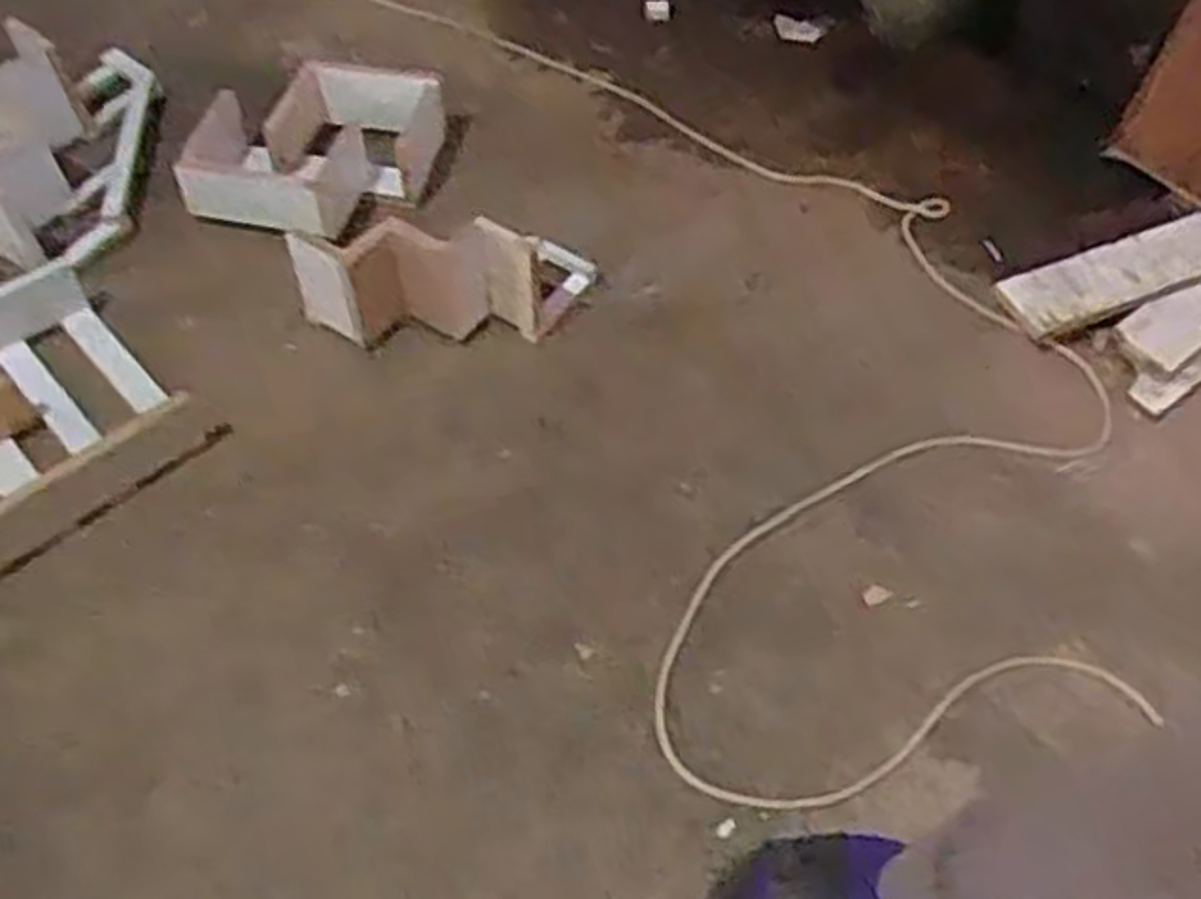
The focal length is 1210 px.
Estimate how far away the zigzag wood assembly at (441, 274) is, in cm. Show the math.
Edge pixels: (296, 282), (598, 274)
Actual size: about 38.3 cm
Apparent size = sqrt((598 - 296)^2 + (282 - 274)^2) = 302 px
Depth = focal length * actual size / apparent size = 1210 * 38.3 / 302 = 153.5 cm
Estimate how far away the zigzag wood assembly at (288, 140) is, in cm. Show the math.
Edge pixels: (188, 135), (436, 162)
Actual size: about 35.4 cm
Apparent size = sqrt((436 - 188)^2 + (162 - 135)^2) = 249 px
Depth = focal length * actual size / apparent size = 1210 * 35.4 / 249 = 172.0 cm
